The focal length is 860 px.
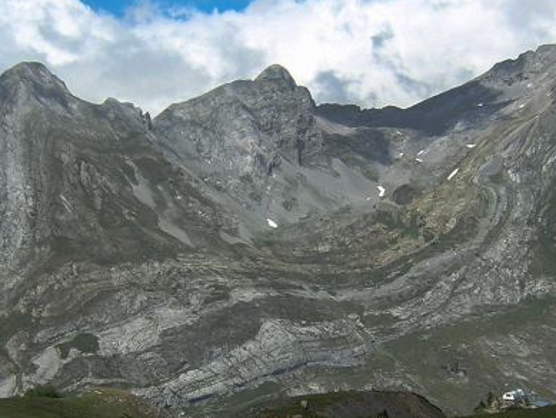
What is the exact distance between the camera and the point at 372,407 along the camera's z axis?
78384 millimetres

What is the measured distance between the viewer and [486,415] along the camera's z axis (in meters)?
59.1

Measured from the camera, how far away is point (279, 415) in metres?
68.4

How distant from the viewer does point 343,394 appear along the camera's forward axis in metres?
78.0

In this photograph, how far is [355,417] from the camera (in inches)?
2910

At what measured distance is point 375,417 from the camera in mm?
74321

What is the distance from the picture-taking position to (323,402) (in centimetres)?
7432
